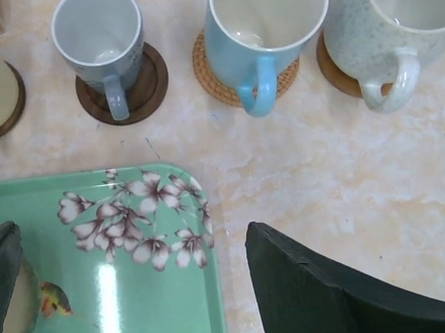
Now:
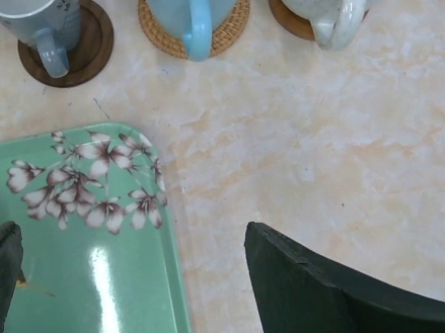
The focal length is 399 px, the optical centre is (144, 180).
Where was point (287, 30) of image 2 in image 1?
[333, 86]
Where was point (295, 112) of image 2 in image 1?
[338, 165]
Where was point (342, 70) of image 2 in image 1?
[384, 127]
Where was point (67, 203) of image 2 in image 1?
[115, 238]
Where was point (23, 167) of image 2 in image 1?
[74, 199]
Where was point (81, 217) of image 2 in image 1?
[128, 251]
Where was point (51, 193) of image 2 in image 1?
[100, 227]
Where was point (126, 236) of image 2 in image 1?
[170, 273]
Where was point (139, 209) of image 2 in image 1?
[184, 247]
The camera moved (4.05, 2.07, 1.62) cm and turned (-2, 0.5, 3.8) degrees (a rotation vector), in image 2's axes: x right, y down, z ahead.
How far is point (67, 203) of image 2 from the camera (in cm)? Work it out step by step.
In image 1: (115, 238)
Lens distortion: small
Without the rotation = (115, 238) rotated by (2, -0.5, -3.8) degrees = (115, 226)
Parallax in x = 115 − 67 = 48 px
Pixels from centre = 115 − 144 = -29 px
Depth = (focal length × move right − pixels from centre × move ahead) / parallax = (399 × 4.05 − (-29) × 1.62) / 48 = (1615.95 − (-46.98)) / 48 = 1662.93 / 48 = 34.6 cm
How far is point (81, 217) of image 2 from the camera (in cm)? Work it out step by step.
In image 1: (128, 251)
Lens distortion: small
Without the rotation = (128, 251) rotated by (2, -0.5, -3.8) degrees = (129, 238)
Parallax in x = 129 − 81 = 48 px
Pixels from centre = 129 − 144 = -15 px
Depth = (focal length × move right − pixels from centre × move ahead) / parallax = (399 × 4.05 − (-15) × 1.62) / 48 = (1615.95 − (-24.3)) / 48 = 1640.25 / 48 = 34.2 cm
